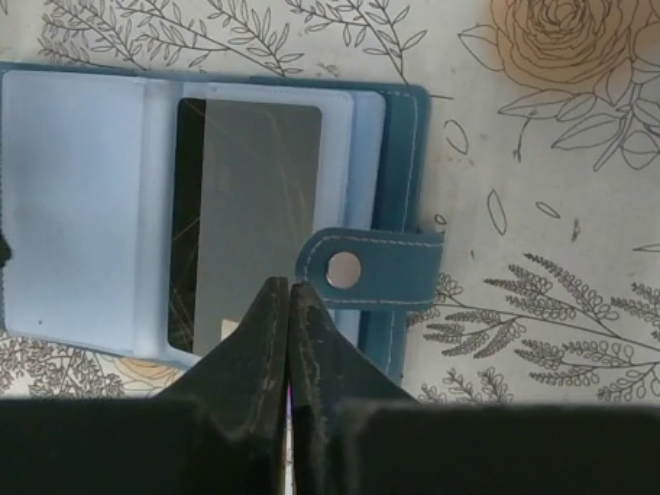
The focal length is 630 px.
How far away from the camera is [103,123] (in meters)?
0.209

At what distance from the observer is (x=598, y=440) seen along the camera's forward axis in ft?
0.111

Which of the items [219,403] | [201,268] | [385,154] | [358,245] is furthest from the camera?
[201,268]

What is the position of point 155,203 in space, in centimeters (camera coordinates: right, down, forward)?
(-5.9, -1.5, 20.9)

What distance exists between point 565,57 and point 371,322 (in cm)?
9.2

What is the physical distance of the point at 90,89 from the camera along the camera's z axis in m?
0.208

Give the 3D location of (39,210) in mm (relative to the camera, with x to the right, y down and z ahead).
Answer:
(-106, -14, 222)

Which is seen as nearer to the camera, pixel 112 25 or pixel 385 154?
pixel 385 154

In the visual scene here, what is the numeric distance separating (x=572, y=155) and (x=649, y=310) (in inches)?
1.82

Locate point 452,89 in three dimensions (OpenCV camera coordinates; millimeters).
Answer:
(35, -46, 181)

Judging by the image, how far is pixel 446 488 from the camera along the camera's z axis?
32mm

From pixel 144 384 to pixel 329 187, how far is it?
11.2 centimetres

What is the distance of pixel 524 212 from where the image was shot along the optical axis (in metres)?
0.180

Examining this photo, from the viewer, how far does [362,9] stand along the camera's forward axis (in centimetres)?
18.6

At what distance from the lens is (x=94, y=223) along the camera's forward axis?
21.8 cm

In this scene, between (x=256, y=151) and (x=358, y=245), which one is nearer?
(x=358, y=245)

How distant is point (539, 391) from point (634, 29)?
103mm

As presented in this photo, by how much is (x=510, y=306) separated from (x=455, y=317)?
0.64 inches

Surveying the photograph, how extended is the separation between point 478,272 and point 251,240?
6.9 cm

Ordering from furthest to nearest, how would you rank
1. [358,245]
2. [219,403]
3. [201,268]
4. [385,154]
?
[201,268]
[385,154]
[358,245]
[219,403]

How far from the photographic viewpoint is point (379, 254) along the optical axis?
16.5 centimetres

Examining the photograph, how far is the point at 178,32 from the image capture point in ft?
0.680

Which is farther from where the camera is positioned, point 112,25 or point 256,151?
point 112,25
